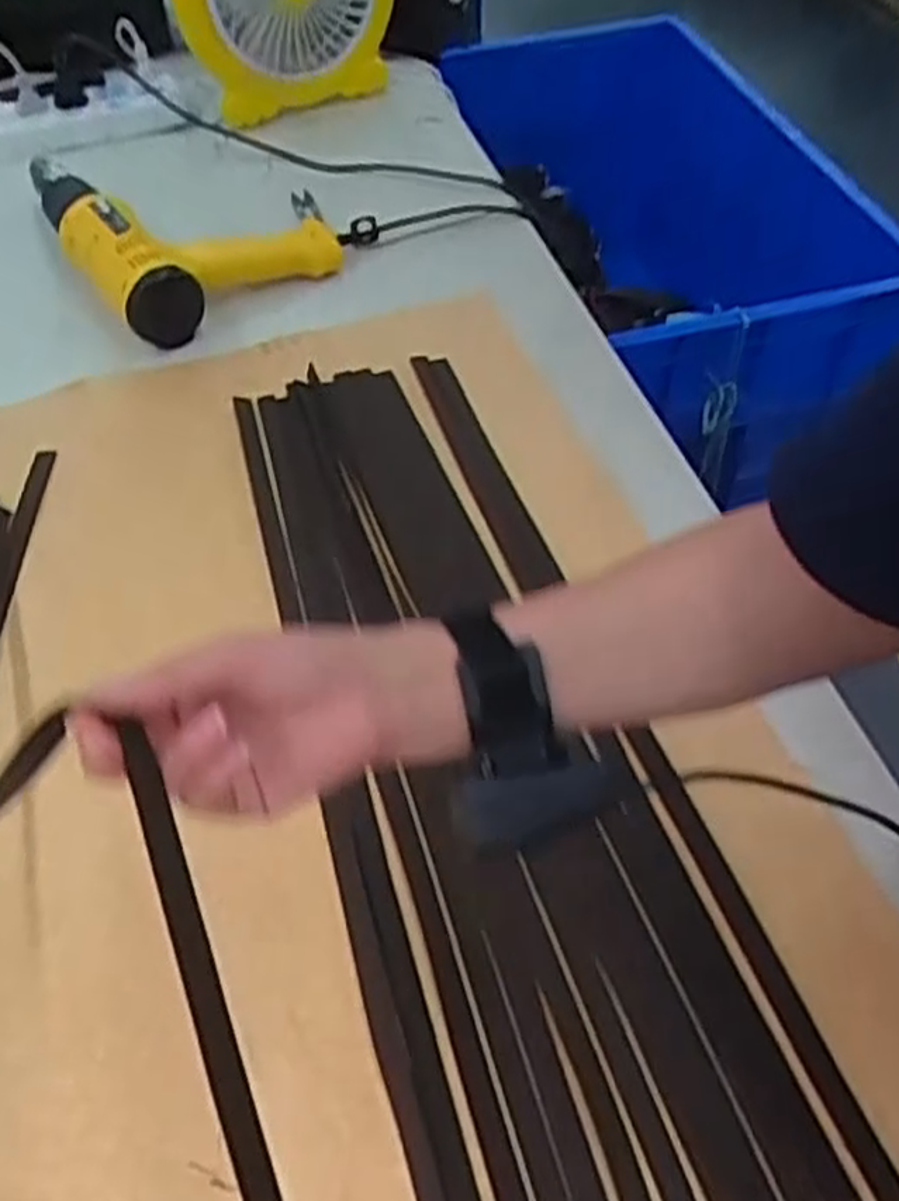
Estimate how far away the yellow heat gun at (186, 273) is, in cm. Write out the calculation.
Opposite edges: (40, 206), (344, 252)
Real size ≈ 28.1 cm
Size in the image = sqrt((344 - 40)^2 + (252 - 206)^2) = 307 px
Focal length ≈ 1000 px
Depth = focal length * real size / size in the image = 1000 * 28.1 / 307 = 91.5 cm
